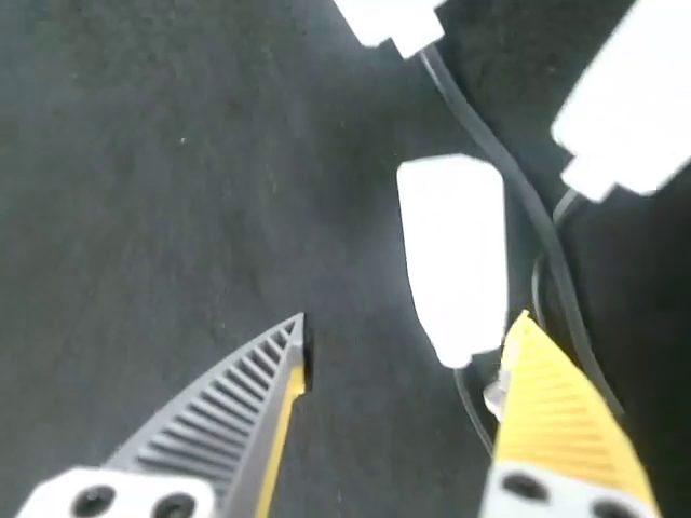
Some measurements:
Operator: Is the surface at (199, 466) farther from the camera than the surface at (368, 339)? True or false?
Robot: false
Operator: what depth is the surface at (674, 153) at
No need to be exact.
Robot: approximately 12 cm
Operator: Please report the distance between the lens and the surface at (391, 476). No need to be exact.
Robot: approximately 16 cm
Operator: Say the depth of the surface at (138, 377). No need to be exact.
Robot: approximately 16 cm
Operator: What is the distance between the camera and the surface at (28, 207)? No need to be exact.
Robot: approximately 15 cm
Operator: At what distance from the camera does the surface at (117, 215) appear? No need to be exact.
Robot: approximately 15 cm
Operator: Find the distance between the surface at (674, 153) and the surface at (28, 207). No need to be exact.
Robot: approximately 17 cm
